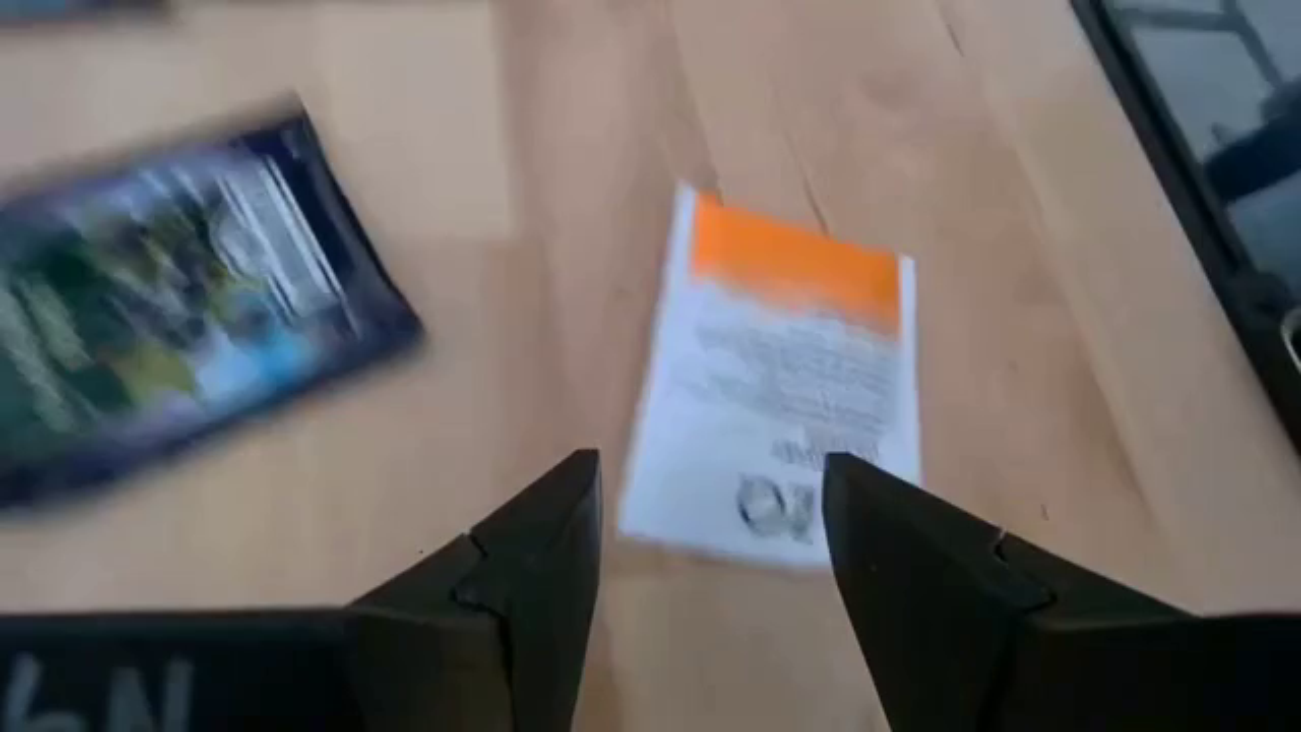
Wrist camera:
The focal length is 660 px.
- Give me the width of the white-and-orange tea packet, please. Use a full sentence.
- Measured across, the white-and-orange tea packet comes to 6.8 cm.
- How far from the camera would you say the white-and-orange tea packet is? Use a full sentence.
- The depth of the white-and-orange tea packet is 15.1 cm.
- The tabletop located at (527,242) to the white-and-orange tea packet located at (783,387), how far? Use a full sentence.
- From the tabletop to the white-and-orange tea packet it is 6.8 cm.
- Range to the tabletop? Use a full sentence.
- The z-distance from the camera to the tabletop is 15.3 cm.
